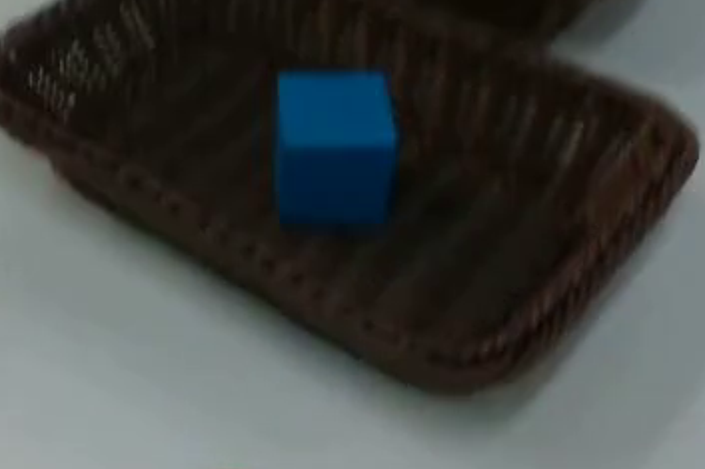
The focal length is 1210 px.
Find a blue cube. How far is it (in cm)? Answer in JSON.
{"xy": [336, 126], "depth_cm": 52.3}
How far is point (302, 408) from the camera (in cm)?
49.6
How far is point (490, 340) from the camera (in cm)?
45.1
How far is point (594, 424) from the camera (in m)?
0.49
